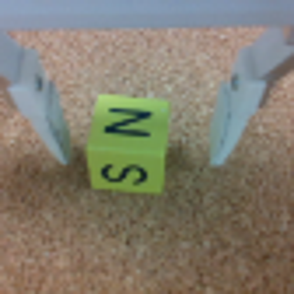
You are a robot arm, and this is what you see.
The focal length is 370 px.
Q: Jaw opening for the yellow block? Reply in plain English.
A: My estimate is 3.4 cm.
